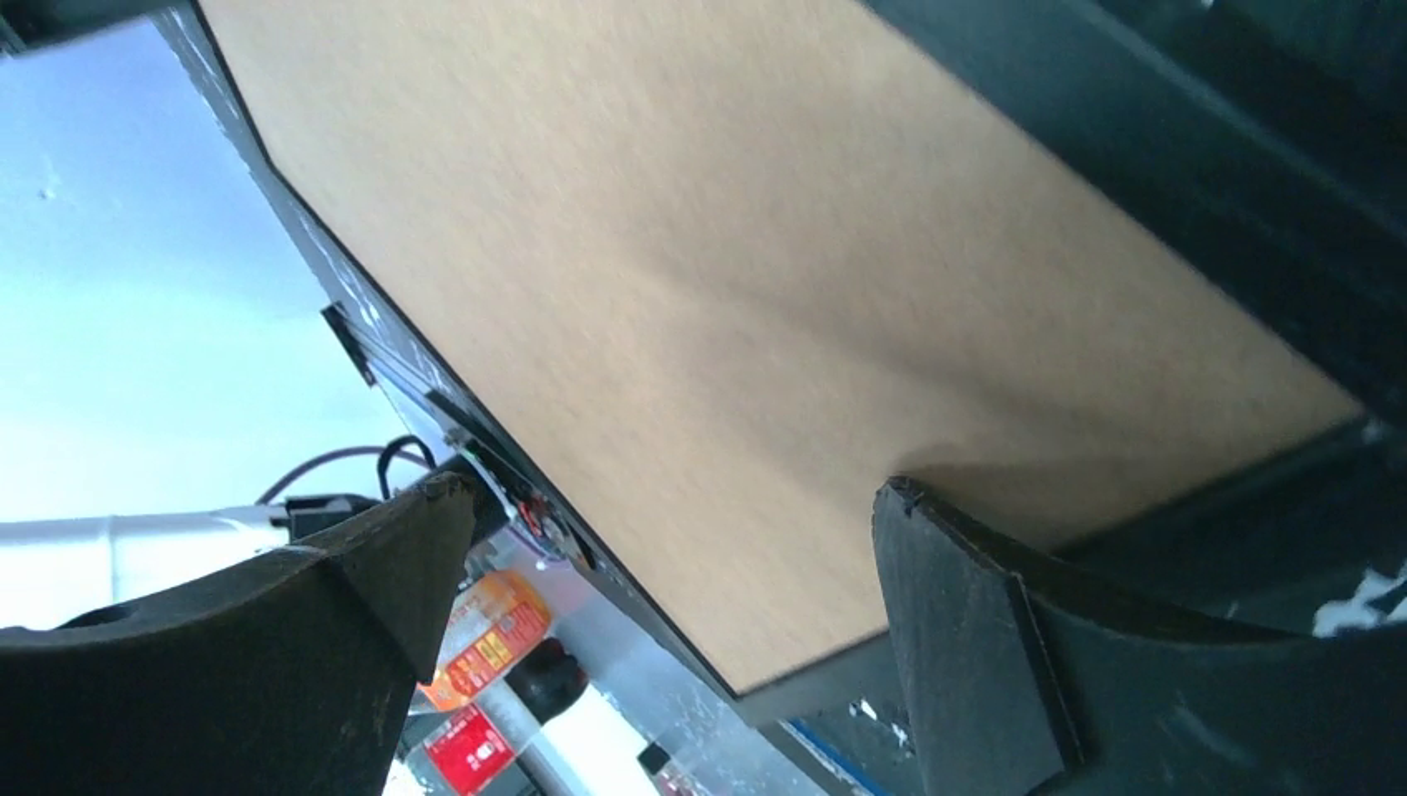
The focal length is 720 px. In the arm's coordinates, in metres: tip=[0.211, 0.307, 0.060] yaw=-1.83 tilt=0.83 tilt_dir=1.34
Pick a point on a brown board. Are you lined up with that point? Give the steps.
Brown board: pixel (759, 274)
Spot straight below the gripper: (801, 386)
Gap right in the image ≈ -0.015 m
Gap up in the image ≈ 0.025 m
Image right, in the arm's axes = (cos(yaw), sin(yaw)) = (cos(-1.83), sin(-1.83)) = (-0.256, -0.967)
Image up, in the arm's axes = (-sin(yaw), cos(yaw)) = (0.967, -0.256)
Move = gap right · image right + gap up · image up = -0.015 · (-0.256, -0.967) + 0.025 · (0.967, -0.256) = (0.028, 0.008) m
Target = tip + move = (0.211, 0.307) + (0.028, 0.008) = (0.239, 0.315) m
Distance to move = √(0.028² + 0.008²) = 0.029 m
Lined up (within 0.02 m)? 0.029 ≥ 0.02, so no
